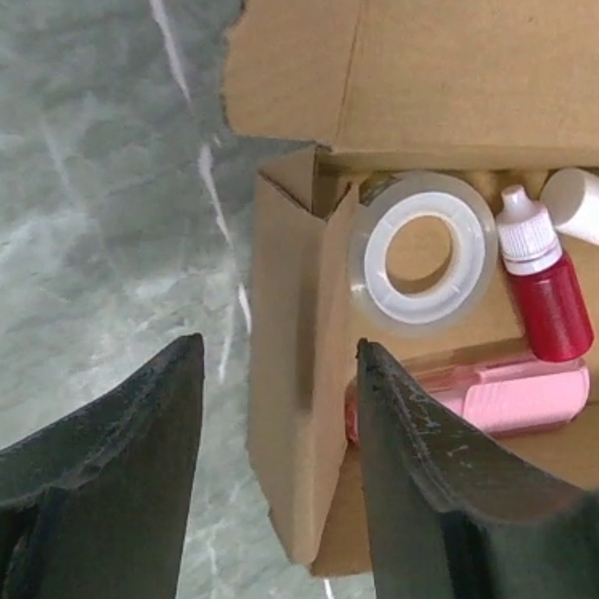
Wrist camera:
Operator: Keeping the camera still, which direction would the tape roll have to move to be centred left-to-right in the image? Answer left or right. Return JSON.
Robot: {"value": "left"}
Operator: Using the red bottle as the anchor, say whether the tape roll is right or left of it in the image. Return JSON.
Robot: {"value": "left"}
Operator: Assess: is the red bottle too wide for a finger spread of 3 centimetres? Return JSON.
Robot: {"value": false}
